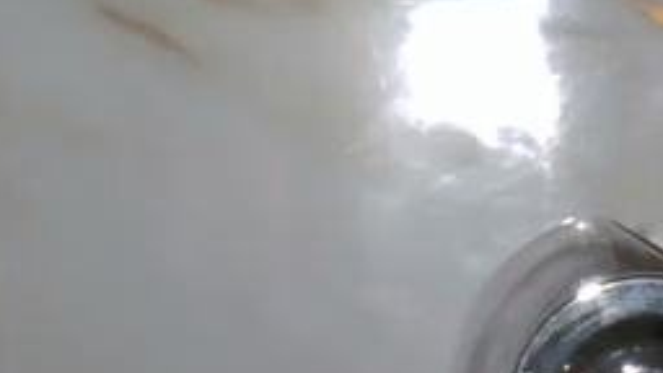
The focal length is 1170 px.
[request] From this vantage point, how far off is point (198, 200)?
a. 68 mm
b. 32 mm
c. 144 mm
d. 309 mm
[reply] d
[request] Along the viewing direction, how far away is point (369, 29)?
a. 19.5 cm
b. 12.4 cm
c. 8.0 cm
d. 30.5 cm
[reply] d
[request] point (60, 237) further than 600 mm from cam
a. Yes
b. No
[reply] b
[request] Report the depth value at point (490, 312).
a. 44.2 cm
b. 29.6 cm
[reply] b
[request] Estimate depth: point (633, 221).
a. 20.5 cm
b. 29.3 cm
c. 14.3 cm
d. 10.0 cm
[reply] b
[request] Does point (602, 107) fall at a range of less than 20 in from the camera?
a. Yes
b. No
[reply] a
